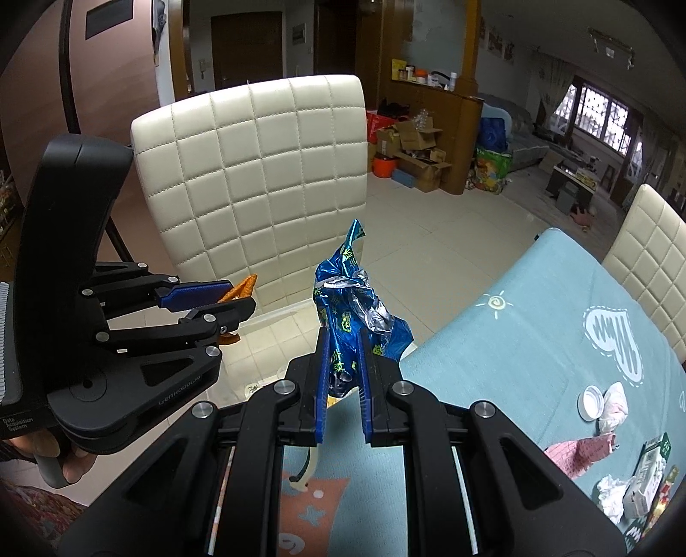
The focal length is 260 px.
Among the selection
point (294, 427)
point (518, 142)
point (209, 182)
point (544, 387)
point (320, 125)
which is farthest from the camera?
point (518, 142)

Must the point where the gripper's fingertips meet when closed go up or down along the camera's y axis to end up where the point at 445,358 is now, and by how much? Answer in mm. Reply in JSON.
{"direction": "down", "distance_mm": 41}

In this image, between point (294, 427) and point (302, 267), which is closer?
point (294, 427)

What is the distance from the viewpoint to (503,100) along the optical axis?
117.00 inches

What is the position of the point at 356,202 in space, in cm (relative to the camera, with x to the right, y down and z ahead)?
(2.7, -14.0, 50.2)

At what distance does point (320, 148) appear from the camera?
405 mm

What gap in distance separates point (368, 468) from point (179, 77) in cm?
193.9

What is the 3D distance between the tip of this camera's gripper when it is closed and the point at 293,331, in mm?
469

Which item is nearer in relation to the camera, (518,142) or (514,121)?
(518,142)

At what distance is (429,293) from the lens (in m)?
1.27

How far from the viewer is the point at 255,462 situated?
49 millimetres

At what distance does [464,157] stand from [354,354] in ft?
7.23

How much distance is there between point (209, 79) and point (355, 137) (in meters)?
3.63

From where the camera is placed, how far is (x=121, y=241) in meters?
0.93

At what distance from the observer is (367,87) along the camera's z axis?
6.708ft

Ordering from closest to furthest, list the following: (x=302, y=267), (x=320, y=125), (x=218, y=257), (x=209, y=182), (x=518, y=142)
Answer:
(x=209, y=182)
(x=320, y=125)
(x=218, y=257)
(x=302, y=267)
(x=518, y=142)

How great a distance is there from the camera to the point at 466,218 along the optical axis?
1.78 m

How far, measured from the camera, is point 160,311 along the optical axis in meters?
1.12

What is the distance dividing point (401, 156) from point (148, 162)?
80.80 inches

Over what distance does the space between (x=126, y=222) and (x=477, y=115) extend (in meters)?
2.35

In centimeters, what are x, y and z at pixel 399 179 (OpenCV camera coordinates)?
(48.5, -81.7, 212.0)

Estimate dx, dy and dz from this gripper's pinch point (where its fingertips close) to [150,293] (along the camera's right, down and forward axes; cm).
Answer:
(-12.1, -2.5, 0.3)

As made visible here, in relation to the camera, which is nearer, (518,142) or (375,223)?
(375,223)

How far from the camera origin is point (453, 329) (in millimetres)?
251

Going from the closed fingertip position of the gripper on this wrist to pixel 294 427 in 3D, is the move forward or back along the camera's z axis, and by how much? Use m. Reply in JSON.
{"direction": "back", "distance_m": 0.065}

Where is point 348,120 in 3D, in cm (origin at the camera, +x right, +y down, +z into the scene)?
(1.1, -26.2, 39.4)

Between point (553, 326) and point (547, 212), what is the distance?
262.1 cm
